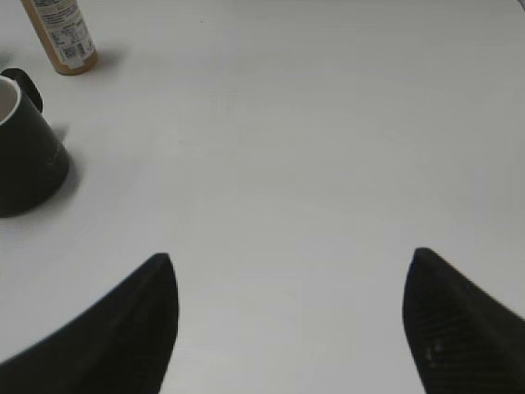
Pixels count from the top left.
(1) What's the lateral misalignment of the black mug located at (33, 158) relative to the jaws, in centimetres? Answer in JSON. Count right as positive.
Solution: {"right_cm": -20.8}
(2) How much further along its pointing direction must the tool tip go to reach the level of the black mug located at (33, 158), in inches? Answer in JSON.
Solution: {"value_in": 10.2}
